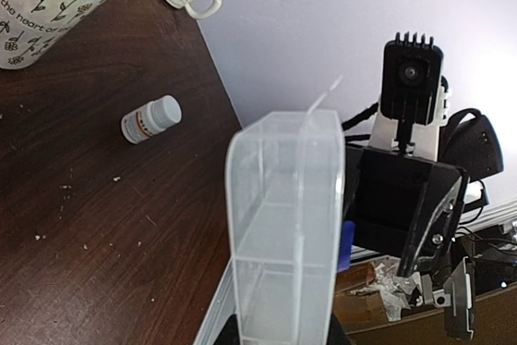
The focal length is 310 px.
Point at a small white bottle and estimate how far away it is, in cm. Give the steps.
Location: (160, 115)
Edge pixels: (144, 105), (158, 133)
Apparent span = sqrt((158 - 144)**2 + (133 - 105)**2) = 31 px
Real span ~ 3.0 cm
Distance = focal length * real span / apparent span = 310 * 3.0 / 31 = 30.0 cm
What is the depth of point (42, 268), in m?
0.165
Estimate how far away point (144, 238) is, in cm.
27.7
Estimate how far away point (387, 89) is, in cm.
18.4
